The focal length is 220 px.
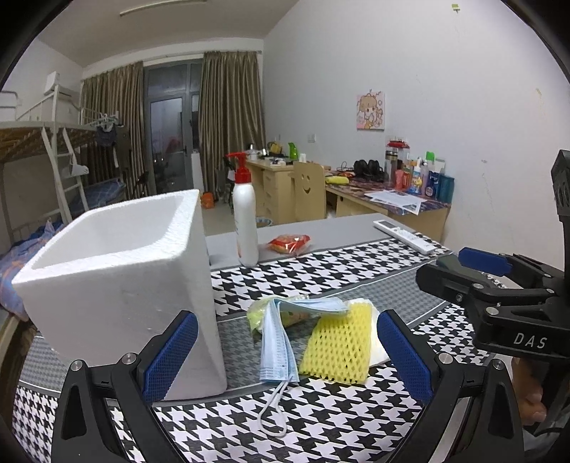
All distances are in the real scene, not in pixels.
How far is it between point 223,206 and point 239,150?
104.7 cm

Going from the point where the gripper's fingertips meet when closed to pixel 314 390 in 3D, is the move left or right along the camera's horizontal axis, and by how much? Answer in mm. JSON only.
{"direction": "right", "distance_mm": 28}

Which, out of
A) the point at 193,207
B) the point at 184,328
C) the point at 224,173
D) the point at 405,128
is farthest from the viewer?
the point at 224,173

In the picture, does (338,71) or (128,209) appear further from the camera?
(338,71)

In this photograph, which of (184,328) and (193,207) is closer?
(184,328)

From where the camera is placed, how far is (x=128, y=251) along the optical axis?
0.106 m

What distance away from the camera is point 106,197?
222.4 centimetres

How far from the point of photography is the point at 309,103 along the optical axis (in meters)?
2.010

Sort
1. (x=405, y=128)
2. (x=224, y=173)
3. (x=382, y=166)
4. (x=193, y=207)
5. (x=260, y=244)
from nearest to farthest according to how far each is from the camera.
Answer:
(x=193, y=207), (x=260, y=244), (x=405, y=128), (x=382, y=166), (x=224, y=173)

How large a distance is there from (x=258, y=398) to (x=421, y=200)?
106.1 cm

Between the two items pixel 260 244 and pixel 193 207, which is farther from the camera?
pixel 260 244

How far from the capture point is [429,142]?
973 millimetres

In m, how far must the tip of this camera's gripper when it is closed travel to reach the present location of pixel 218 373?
0.099

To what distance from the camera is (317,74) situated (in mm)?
1715

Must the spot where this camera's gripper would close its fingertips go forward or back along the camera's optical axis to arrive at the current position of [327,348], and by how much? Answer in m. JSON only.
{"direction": "forward", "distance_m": 0.087}

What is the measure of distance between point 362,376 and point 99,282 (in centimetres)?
23.2

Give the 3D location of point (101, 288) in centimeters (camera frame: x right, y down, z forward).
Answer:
(-11.0, 2.4, 9.5)

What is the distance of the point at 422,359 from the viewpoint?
0.212 feet

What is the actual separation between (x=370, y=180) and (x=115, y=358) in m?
1.445

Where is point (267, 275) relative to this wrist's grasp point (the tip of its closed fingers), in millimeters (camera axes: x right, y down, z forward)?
(-34, 12, 241)

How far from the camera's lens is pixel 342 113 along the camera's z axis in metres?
1.599

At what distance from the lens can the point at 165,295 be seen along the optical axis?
113 millimetres

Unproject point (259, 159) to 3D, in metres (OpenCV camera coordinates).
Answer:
(-0.362, -1.166, 2.684)

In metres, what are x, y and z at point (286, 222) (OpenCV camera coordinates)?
(-0.007, -0.233, 1.990)

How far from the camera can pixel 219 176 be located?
3.146 meters

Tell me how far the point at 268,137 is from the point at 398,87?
263.8cm

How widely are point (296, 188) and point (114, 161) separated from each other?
2.876m
